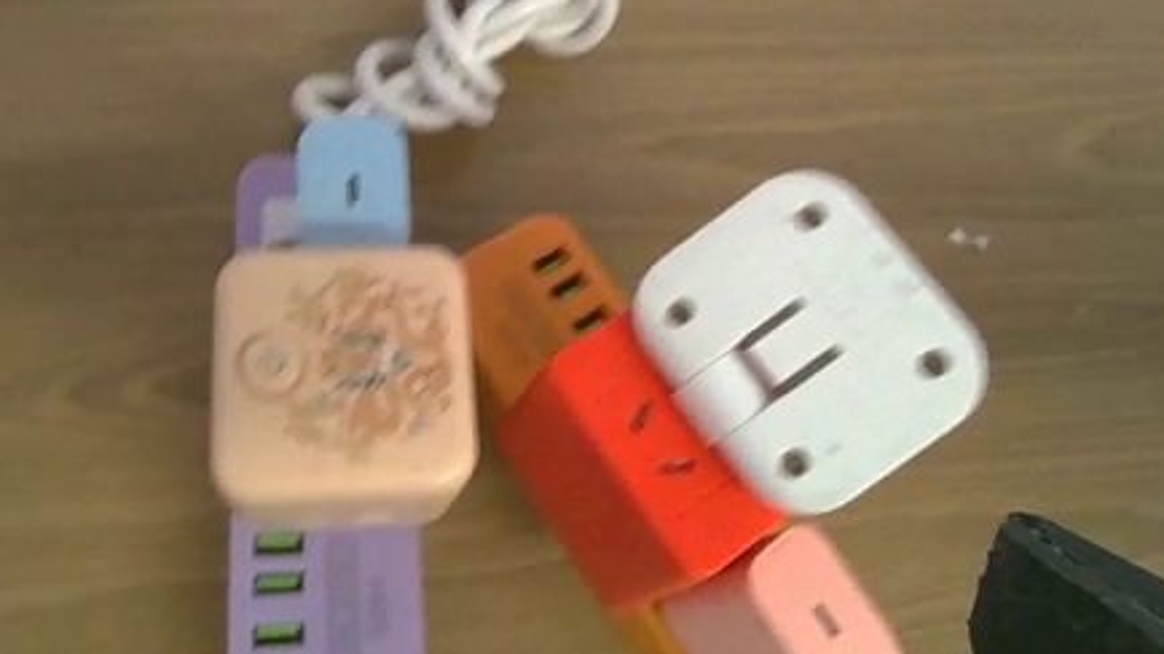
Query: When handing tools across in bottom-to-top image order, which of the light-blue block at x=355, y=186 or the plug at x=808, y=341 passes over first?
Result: The plug.
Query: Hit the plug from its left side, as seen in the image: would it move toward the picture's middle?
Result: No.
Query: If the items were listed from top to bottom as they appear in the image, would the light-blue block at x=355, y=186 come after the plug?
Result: No.
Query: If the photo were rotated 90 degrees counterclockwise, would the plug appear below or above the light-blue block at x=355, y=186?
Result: Above.
